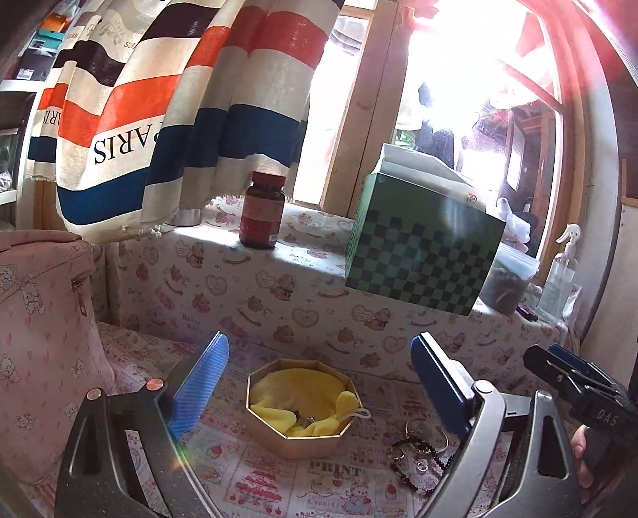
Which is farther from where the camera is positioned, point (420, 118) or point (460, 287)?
point (420, 118)

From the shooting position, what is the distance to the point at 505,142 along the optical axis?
0.815 meters

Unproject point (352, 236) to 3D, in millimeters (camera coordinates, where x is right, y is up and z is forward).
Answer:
(49, 41, 344)

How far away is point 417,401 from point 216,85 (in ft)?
1.565

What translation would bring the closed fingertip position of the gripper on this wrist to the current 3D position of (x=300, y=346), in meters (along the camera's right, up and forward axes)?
(-0.024, -0.082, 0.210)

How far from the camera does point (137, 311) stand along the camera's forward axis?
0.343 m

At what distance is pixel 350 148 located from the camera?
405mm

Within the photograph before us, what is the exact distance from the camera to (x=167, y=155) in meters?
0.212

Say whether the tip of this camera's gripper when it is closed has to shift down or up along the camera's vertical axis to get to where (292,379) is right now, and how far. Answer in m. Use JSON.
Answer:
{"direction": "down", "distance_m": 0.100}

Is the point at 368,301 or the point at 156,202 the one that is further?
the point at 368,301

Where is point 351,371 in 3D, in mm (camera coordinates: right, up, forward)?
(52, -161, 347)

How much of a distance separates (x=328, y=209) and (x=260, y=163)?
174mm

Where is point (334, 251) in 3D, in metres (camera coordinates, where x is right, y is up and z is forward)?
(0.027, 0.024, 0.396)

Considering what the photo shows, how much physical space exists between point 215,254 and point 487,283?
43.2 cm

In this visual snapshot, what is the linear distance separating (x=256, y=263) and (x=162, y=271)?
6.59 inches

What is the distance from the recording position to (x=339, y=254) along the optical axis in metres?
0.391

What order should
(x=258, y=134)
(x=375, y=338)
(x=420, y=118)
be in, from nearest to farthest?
1. (x=258, y=134)
2. (x=375, y=338)
3. (x=420, y=118)

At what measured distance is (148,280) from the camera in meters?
0.337

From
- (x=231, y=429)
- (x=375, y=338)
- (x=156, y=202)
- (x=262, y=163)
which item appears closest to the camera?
(x=231, y=429)

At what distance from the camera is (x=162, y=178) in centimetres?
21.9

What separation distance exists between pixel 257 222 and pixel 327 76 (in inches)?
14.91

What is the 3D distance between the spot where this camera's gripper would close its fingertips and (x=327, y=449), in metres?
0.153

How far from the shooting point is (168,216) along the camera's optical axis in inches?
9.41

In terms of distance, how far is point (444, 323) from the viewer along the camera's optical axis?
306 mm

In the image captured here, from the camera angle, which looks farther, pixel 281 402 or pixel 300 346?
pixel 300 346

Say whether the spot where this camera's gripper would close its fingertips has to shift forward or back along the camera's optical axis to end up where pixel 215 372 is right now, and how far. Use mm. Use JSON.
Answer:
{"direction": "back", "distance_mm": 41}

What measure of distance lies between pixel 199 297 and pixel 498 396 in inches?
14.29
